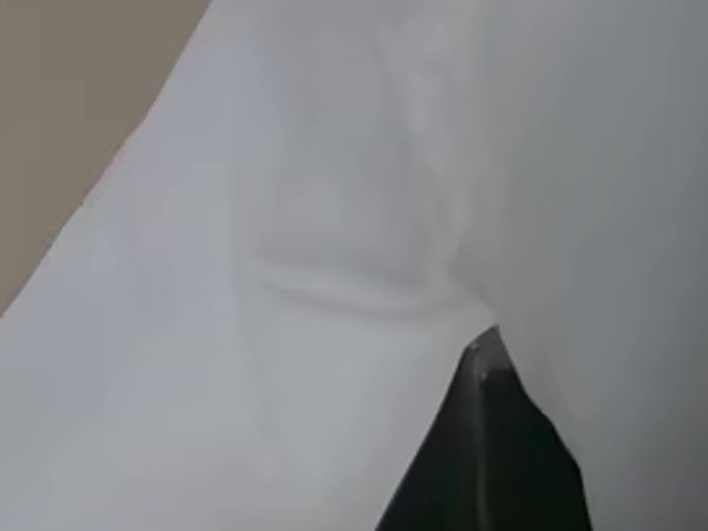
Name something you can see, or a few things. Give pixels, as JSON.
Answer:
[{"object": "cloth", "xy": [639, 261]}]

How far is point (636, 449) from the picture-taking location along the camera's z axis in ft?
0.205

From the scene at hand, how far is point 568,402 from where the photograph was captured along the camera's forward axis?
0.215 feet

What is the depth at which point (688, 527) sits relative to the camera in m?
0.061

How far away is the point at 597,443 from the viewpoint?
0.208 feet

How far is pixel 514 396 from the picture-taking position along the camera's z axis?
6.6 cm
